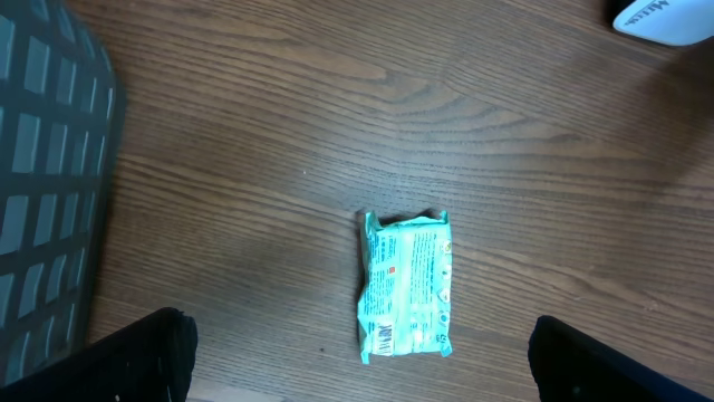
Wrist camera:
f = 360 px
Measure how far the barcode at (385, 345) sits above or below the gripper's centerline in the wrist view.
down by 16 cm
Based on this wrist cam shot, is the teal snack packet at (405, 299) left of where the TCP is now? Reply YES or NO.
NO
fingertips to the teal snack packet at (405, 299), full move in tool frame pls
right by 4 cm, then down by 12 cm, then forward by 15 cm
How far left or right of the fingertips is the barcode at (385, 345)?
right by 2 cm
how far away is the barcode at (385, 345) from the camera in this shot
29 cm
